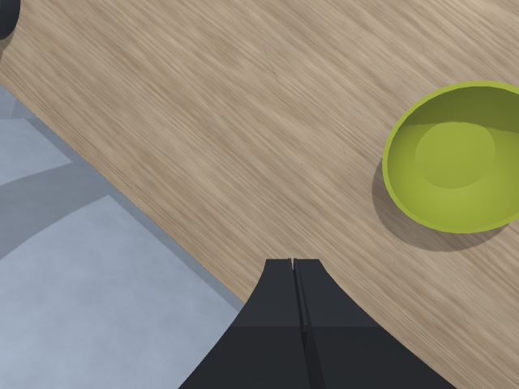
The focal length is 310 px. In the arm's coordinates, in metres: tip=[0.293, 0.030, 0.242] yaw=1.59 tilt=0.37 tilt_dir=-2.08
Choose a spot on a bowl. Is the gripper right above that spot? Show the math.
Bowl: pixel (457, 158)
Spot straight below the gripper: (337, 171)
Gap right in the picture ~ 0.077 m
Gap up in the picture ~ 0.016 m
Picture right, in the arm's axes = (cos(yaw), sin(yaw)) = (cos(1.59), sin(1.59)) = (-0.019, 1.000)
Picture up, in the arm's axes = (-sin(yaw), cos(yaw)) = (-1.000, -0.019)
Move = gap right * picture right + gap up * picture up = 0.077 * (-0.019, 1.000) + 0.016 * (-1.000, -0.019) = (-0.017, 0.077) m
New position = tip + move = (0.293, 0.030) + (-0.017, 0.077) = (0.276, 0.107) m
Distance to move = sqrt((-0.017)**2 + 0.077**2) = 0.079 m
Lined up (within 0.02 m)? 0.079 >= 0.02, so no
